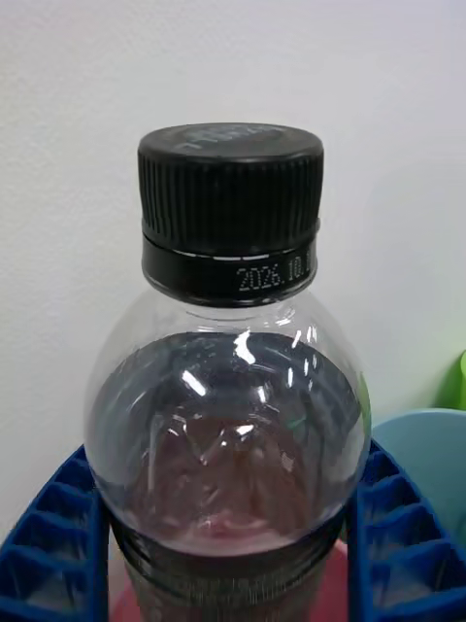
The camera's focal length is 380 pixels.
<question>Is the point at [337, 253] out past 60 centimetres from the camera?</question>
<answer>No.</answer>
<question>Is the point at [34, 158] out past 13 centimetres from the camera?</question>
<answer>Yes.</answer>
<question>Is the point at [414, 229] out past 12 centimetres from the camera?</question>
<answer>Yes.</answer>
